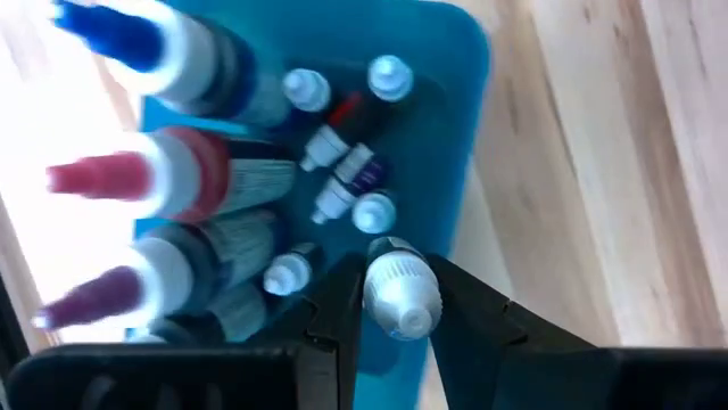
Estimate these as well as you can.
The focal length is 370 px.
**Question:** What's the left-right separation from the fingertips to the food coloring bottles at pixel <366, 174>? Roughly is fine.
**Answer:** 1 centimetre left

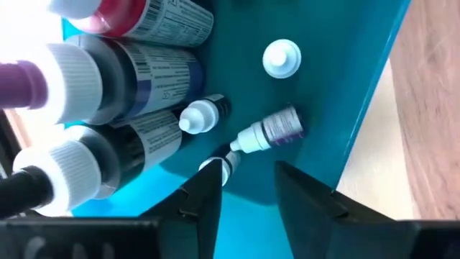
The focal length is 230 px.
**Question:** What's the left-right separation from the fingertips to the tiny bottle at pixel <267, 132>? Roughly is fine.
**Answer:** 1 centimetre right

